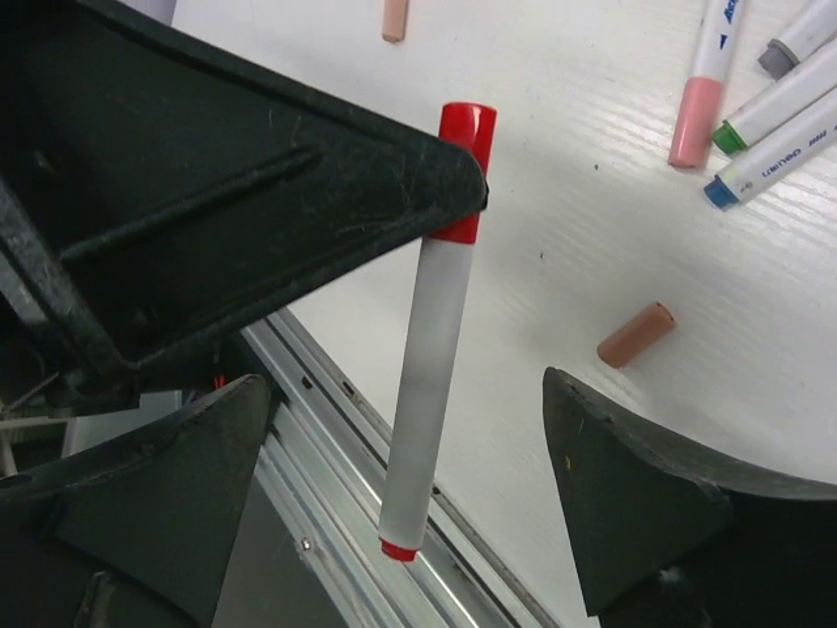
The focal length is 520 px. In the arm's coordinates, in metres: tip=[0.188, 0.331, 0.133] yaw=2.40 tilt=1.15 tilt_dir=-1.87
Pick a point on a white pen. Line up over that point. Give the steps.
White pen: pixel (808, 134)
Going straight down, the gripper lands at: (402, 384)
Gap right in the image ≈ 0.089 m
Gap up in the image ≈ 0.077 m
Image right, in the arm's axes = (cos(yaw), sin(yaw)) = (cos(2.40), sin(2.40)) = (-0.737, 0.675)
Image up, in the arm's axes = (-sin(yaw), cos(yaw)) = (-0.675, -0.737)
Move = gap right × image right + gap up × image up = 0.089 × (-0.737, 0.675) + 0.077 × (-0.675, -0.737) = (-0.118, 0.003) m
Goal = tip + move = (0.188, 0.331) + (-0.118, 0.003) = (0.070, 0.334) m
Distance to move = √((-0.118)² + 0.003²) = 0.118 m
Lined up already (within 0.02 m)? 0.118 ≥ 0.02, so no
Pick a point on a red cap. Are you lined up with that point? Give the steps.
Red cap: pixel (466, 124)
Going straight down, the gripper lands at: (402, 384)
Gap right in the image ≈ 0.040 m
Gap up in the image ≈ 0.057 m
Image right, in the arm's axes = (cos(yaw), sin(yaw)) = (cos(2.40), sin(2.40)) = (-0.737, 0.675)
Image up, in the arm's axes = (-sin(yaw), cos(yaw)) = (-0.675, -0.737)
Move = gap right × image right + gap up × image up = 0.040 × (-0.737, 0.675) + 0.057 × (-0.675, -0.737) = (-0.068, -0.015) m
Goal = tip + move = (0.188, 0.331) + (-0.068, -0.015) = (0.120, 0.316) m
Distance to move = √((-0.068)² + (-0.015)²) = 0.070 m
Lined up (within 0.02 m)? 0.070 ≥ 0.02, so no
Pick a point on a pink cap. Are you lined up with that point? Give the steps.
Pink cap: pixel (701, 94)
Going straight down, the gripper lands at: (402, 384)
Gap right in the image ≈ 0.059 m
Gap up in the image ≈ 0.101 m
Image right, in the arm's axes = (cos(yaw), sin(yaw)) = (cos(2.40), sin(2.40)) = (-0.737, 0.675)
Image up, in the arm's axes = (-sin(yaw), cos(yaw)) = (-0.675, -0.737)
Move = gap right × image right + gap up × image up = 0.059 × (-0.737, 0.675) + 0.101 × (-0.675, -0.737) = (-0.112, -0.035) m
Goal = tip + move = (0.188, 0.331) + (-0.112, -0.035) = (0.076, 0.296) m
Distance to move = √((-0.112)² + (-0.035)²) = 0.117 m
Lined up (within 0.02 m)? 0.117 ≥ 0.02, so no
